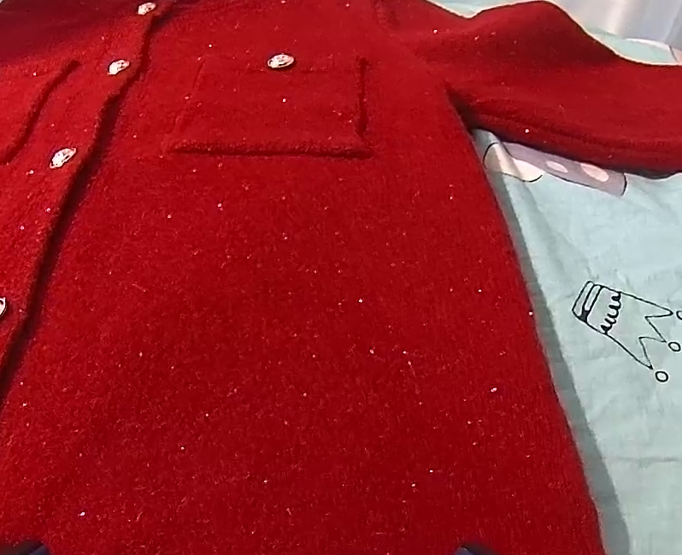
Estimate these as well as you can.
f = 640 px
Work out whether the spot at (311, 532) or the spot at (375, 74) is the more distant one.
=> The spot at (375, 74).
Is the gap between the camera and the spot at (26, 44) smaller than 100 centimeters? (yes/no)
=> Yes.
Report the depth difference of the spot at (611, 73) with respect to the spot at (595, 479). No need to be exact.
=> 23 centimeters.
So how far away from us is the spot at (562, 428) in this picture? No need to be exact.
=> 22 centimeters.
